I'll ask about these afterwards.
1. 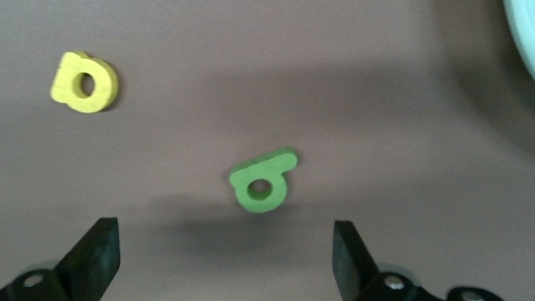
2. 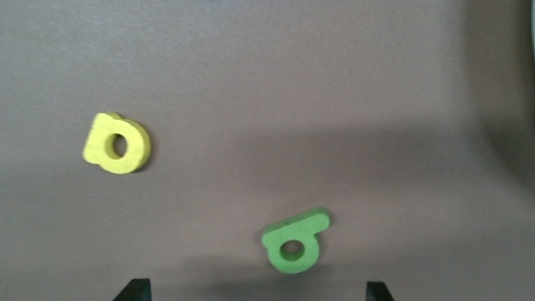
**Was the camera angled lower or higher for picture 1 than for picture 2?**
lower

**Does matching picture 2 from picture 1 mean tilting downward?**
no

